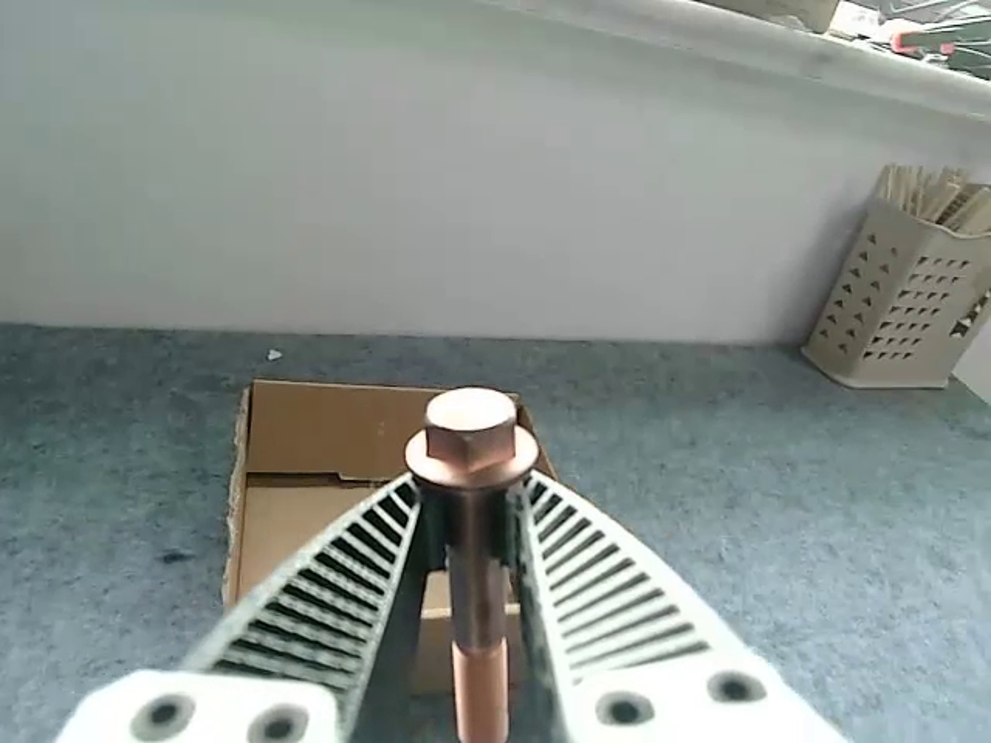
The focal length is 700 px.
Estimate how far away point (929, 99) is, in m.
0.563
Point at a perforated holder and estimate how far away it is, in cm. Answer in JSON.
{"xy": [906, 279], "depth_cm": 58.9}
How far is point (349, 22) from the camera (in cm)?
41.4
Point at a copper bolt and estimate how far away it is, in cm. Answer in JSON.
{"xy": [473, 528], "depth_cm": 11.9}
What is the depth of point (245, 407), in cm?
35.0
